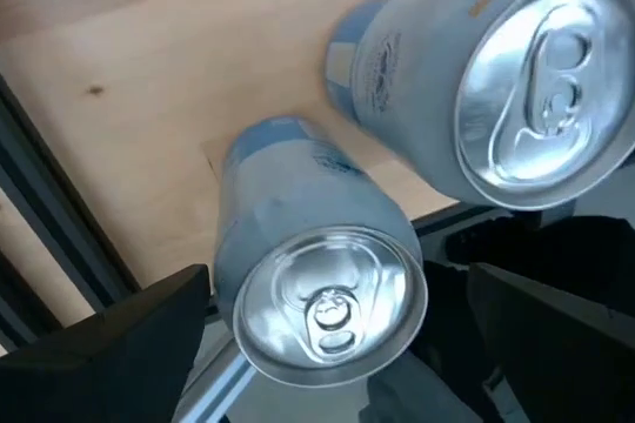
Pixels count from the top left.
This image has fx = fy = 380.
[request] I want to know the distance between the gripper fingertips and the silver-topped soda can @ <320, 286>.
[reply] 0.7cm.
